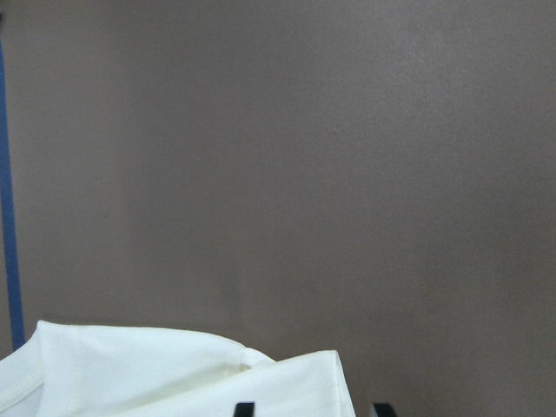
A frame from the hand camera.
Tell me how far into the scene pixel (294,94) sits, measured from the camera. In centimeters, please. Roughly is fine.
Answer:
Roughly 24 cm.
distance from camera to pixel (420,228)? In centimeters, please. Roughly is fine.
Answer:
The depth is 21 cm.
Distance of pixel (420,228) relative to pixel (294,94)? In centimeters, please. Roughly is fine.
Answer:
10 cm
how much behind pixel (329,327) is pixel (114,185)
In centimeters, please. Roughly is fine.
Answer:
Roughly 4 cm.
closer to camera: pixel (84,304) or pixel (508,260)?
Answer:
Pixel (508,260) is nearer.
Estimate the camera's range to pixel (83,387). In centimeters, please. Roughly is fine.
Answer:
I'd say 24 cm.
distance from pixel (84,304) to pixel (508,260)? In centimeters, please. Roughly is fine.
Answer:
They're about 24 cm apart.
